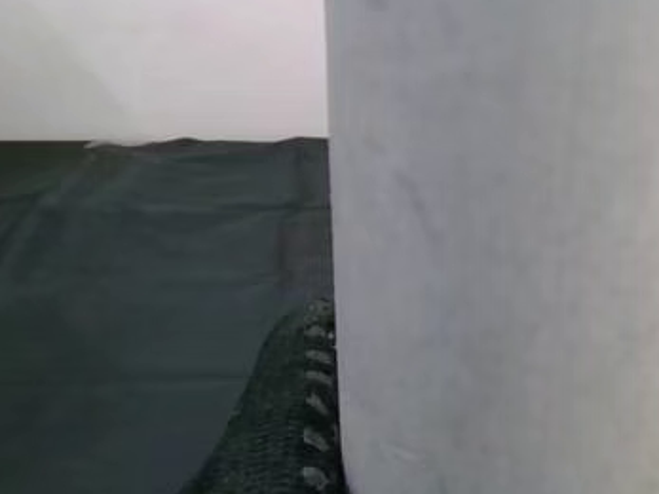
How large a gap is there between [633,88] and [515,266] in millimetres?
14

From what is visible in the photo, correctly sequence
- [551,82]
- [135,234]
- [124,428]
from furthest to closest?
[135,234] > [124,428] > [551,82]

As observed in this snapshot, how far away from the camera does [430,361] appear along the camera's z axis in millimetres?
54

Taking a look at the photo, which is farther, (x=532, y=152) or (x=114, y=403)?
(x=114, y=403)

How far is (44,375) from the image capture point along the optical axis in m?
0.37

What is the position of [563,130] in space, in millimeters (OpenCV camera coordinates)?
(15, -8, 49)

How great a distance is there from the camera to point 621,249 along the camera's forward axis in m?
0.05

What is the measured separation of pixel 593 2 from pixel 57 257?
1.497 ft

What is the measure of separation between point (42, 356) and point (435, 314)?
14.20 inches

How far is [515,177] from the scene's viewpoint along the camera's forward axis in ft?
0.17

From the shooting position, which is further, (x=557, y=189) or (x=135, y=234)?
(x=135, y=234)

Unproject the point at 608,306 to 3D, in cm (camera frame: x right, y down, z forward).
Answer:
(1.9, 0.4, 5.0)

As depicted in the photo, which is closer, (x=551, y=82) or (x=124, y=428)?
(x=551, y=82)

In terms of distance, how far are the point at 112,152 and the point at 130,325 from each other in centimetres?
25.0

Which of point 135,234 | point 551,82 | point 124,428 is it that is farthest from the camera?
point 135,234

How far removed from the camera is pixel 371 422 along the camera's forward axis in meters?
0.06

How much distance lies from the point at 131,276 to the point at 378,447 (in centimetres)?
40.4

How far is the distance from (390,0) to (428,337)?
0.02 meters

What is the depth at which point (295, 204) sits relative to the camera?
539 millimetres

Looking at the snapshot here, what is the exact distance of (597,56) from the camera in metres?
0.05

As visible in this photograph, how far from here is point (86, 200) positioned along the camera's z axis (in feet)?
1.79

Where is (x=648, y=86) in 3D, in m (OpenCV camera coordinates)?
(0.021, -0.011, 0.048)

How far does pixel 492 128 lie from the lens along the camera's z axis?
50mm
